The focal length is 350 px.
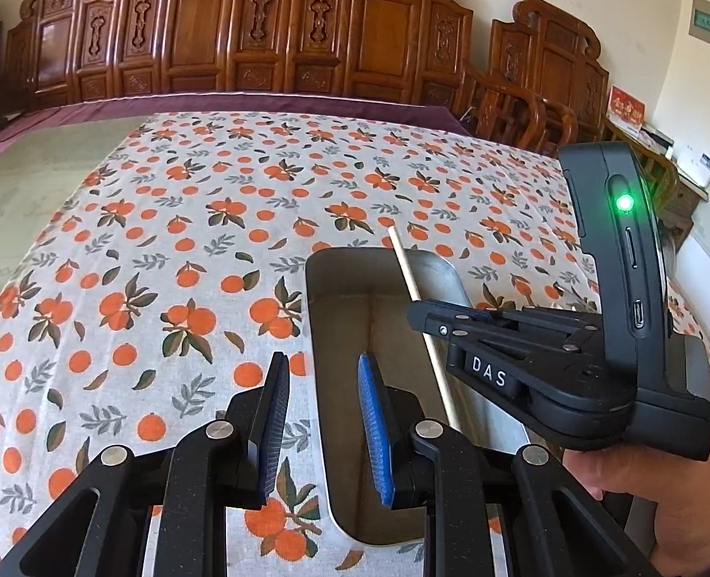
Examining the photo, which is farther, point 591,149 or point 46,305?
point 46,305

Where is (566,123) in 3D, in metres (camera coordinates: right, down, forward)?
(0.622, -0.462, 0.801)

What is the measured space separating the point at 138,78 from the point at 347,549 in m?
1.54

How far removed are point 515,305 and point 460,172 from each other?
302 mm

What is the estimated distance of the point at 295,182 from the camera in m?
0.45

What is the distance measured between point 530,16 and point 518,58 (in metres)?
0.23

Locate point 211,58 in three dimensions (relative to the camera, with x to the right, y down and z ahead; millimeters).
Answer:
(-521, -862, 1037)

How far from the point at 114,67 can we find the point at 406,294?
147.7cm

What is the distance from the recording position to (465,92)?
46.26 inches

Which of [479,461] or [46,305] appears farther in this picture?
[46,305]

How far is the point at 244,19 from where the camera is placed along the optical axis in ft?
3.20

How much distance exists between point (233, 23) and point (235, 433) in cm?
141.6

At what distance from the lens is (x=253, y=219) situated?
1.226 ft

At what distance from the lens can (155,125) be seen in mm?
544

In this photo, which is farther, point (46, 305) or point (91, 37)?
point (91, 37)

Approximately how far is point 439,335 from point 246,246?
224mm

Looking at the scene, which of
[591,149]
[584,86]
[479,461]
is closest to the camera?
[479,461]

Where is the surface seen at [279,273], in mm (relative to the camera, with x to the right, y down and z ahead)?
(-70, -14, 323)

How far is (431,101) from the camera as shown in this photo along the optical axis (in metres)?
1.24

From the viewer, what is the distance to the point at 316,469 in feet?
0.64

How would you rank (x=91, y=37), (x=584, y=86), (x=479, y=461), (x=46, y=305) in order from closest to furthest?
(x=479, y=461) → (x=46, y=305) → (x=91, y=37) → (x=584, y=86)

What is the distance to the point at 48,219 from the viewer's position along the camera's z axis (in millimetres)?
317

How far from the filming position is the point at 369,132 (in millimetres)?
628
